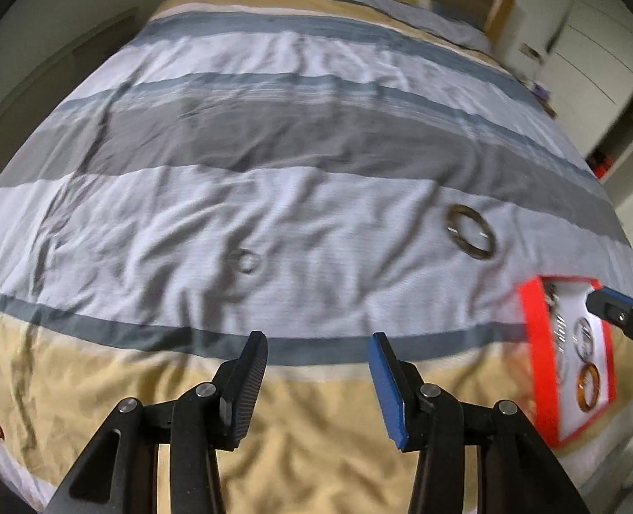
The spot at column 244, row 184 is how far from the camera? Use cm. Roughly 27.3 centimetres.
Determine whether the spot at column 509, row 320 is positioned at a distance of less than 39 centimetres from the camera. Yes.
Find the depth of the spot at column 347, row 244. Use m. Roughly 0.252 metres.
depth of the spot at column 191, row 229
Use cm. Roughly 23.6 centimetres.
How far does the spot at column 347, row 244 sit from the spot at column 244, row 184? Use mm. Roughly 125 millimetres.
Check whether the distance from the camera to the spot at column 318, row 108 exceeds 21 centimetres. Yes.
